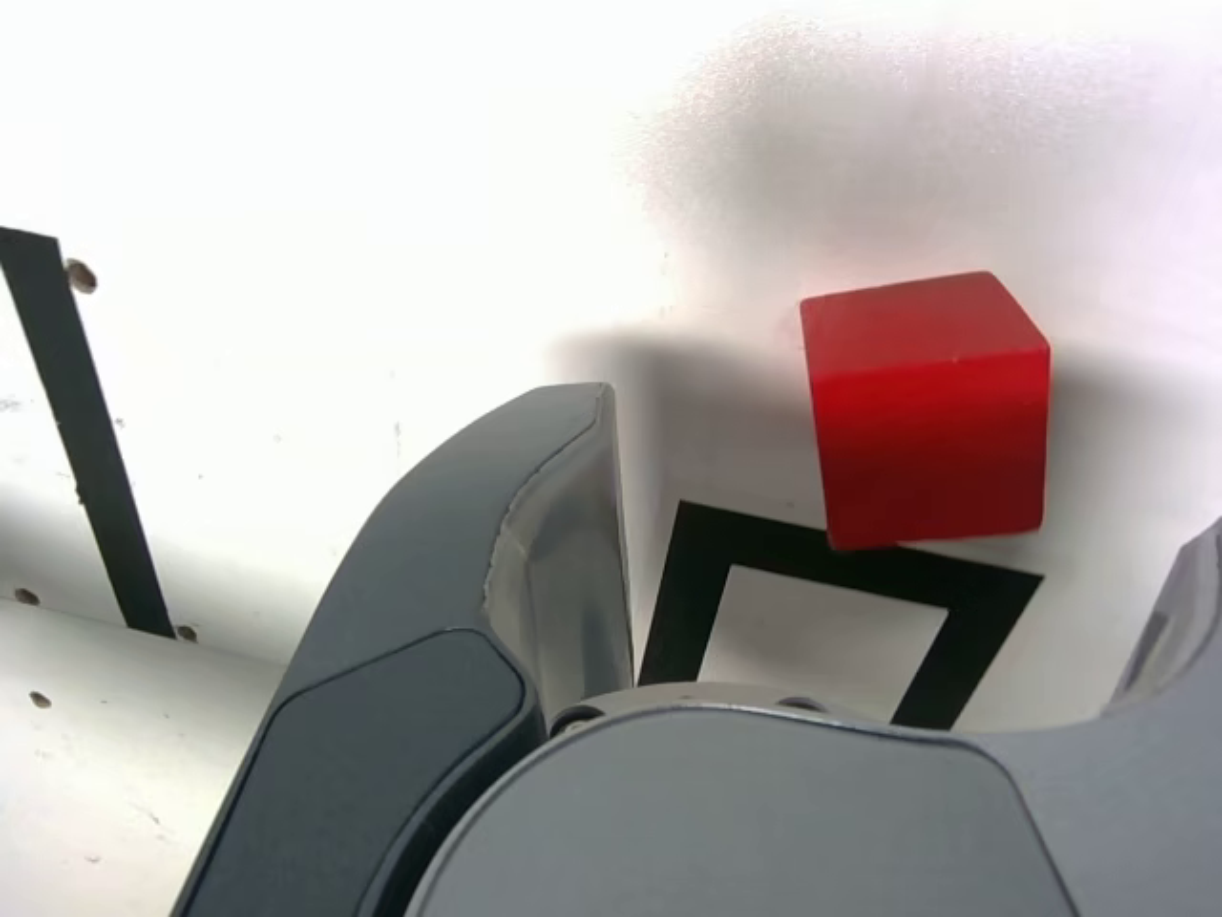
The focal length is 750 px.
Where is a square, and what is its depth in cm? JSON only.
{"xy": [829, 644], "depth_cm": 21.9}
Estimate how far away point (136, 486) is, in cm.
23.5
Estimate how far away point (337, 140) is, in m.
0.165
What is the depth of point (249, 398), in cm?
20.8
